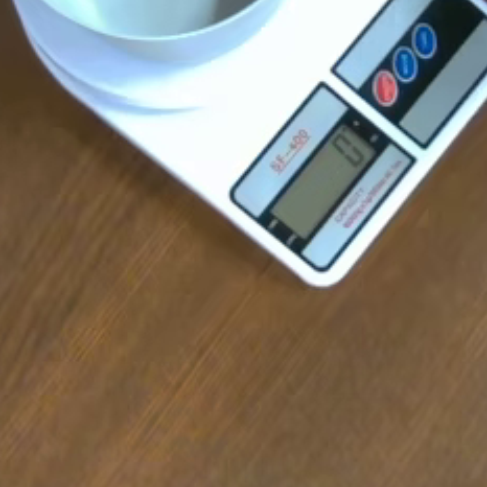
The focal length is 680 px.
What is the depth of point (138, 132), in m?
0.30
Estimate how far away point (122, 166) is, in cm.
32.2
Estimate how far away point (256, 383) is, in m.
0.31
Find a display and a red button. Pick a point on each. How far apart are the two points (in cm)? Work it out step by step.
Display: pixel (339, 164), depth ≈ 30.4 cm
Red button: pixel (385, 84), depth ≈ 30.7 cm
Gap across the image ≈ 4.2 cm
Depth gap = 30.7 - 30.4 = 0.3 cm
Distance = √(gap across the image² + depth gap²) = √(4.2² + 0.3²) = 4.2 cm
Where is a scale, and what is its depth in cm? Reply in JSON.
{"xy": [302, 126], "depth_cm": 30.2}
